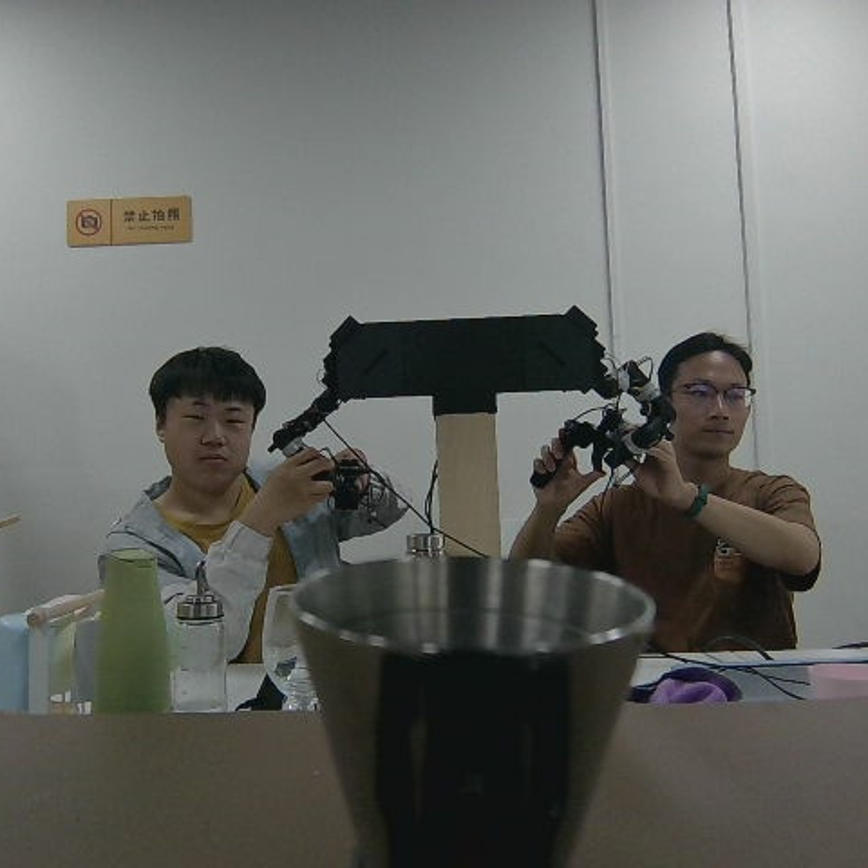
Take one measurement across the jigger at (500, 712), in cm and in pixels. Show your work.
True size ≈ 9.2 cm
Edge pixels: (322, 712), (617, 712)
Size in the image = 617 - 322 = 295 px
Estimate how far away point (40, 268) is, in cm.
272.9
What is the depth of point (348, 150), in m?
2.722
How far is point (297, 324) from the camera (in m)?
2.691
